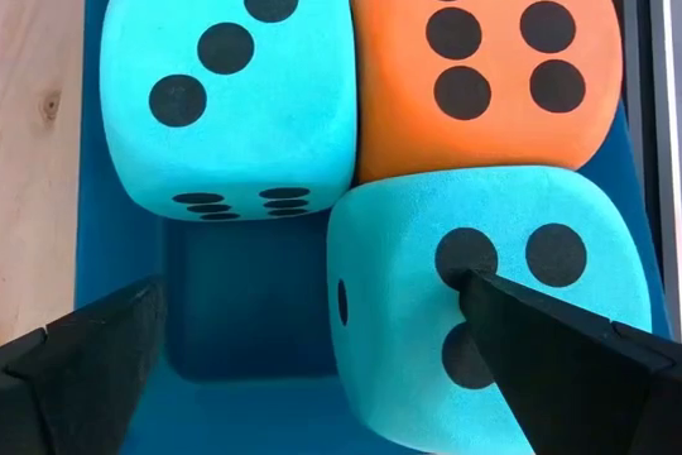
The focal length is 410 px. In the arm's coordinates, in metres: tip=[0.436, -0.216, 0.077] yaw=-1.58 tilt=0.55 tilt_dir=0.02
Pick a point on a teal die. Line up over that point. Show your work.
Teal die: at (408, 322)
Spot straight below the gripper: (313, 298)
Offset right in the picture ≈ 0.021 m
Offset up in the picture ≈ -0.007 m
Picture right, in the arm's axes = (cos(yaw), sin(yaw)) = (cos(-1.58), sin(-1.58)) = (-0.009, -1.000)
Picture up, in the arm's axes = (-sin(yaw), cos(yaw)) = (1.000, -0.009)
Move = offset right × picture right + offset up × picture up = 0.021 × (-0.009, -1.000) + (-0.007) × (1.000, -0.009) = (-0.007, -0.021) m
New position = tip + move = (0.436, -0.216) + (-0.007, -0.021) = (0.429, -0.237) m
Distance to move = √((-0.007)² + (-0.021)²) = 0.022 m
Lined up to begin with (within 0.02 m)? 0.022 ≥ 0.02, so no
